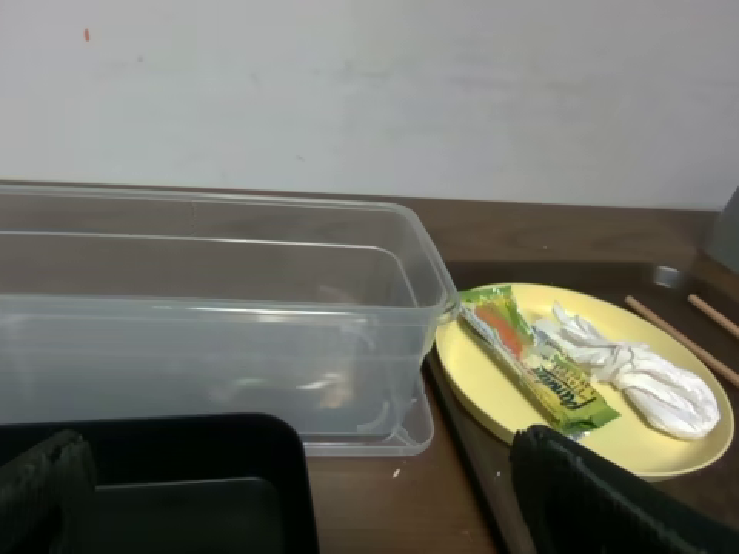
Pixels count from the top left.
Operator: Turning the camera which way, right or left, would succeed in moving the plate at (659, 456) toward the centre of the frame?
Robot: Right
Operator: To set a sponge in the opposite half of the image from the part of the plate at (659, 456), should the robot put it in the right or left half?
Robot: Left
